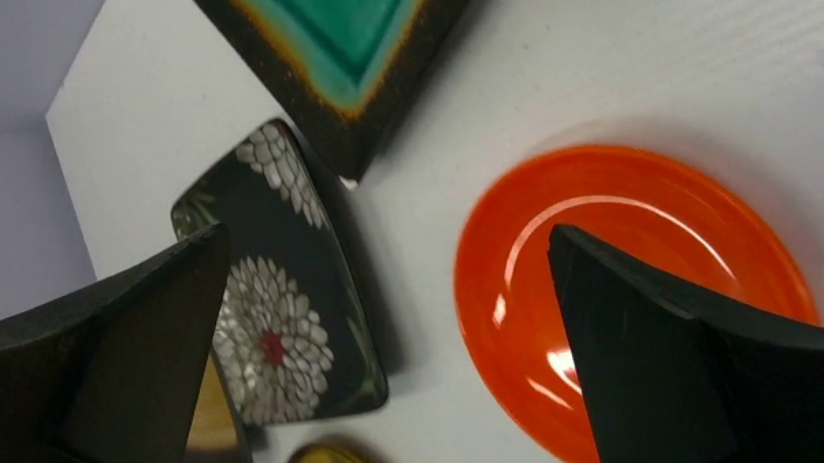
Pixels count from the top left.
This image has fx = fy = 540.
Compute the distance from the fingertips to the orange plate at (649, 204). Roughly 12.4 cm.
